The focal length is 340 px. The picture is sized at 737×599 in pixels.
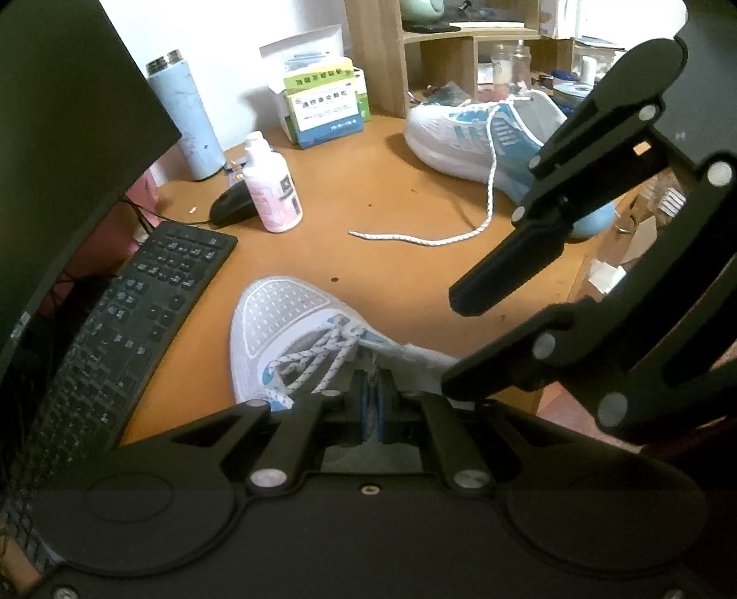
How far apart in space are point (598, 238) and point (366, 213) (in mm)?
247

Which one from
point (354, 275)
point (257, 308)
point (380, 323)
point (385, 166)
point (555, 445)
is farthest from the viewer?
point (385, 166)

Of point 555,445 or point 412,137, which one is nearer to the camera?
point 555,445

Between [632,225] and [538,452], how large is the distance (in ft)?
1.970

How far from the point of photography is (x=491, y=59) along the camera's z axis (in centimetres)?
47.5

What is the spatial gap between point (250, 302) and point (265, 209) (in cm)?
13.9

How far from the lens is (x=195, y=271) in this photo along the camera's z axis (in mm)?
316

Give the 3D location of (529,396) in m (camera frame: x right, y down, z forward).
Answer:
(0.112, 0.069, 0.216)

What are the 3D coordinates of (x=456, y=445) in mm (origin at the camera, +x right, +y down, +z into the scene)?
(19, 32, 69)

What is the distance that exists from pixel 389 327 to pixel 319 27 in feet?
1.812

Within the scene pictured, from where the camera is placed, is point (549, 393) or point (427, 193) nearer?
point (427, 193)

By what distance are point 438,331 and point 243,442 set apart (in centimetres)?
20.3

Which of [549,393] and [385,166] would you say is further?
[549,393]

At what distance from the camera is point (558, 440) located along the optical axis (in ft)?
0.226

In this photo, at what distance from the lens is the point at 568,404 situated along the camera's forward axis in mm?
904

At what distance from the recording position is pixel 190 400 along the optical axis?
0.247 meters

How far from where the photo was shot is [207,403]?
0.244 metres

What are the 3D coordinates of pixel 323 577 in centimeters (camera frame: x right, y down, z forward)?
(-0.7, 4.0, 3.7)

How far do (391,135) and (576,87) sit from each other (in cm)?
36.0

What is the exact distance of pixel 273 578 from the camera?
3.6cm

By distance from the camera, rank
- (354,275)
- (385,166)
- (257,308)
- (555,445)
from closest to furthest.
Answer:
(555,445), (257,308), (354,275), (385,166)

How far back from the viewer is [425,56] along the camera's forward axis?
538 mm

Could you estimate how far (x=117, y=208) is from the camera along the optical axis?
334 millimetres
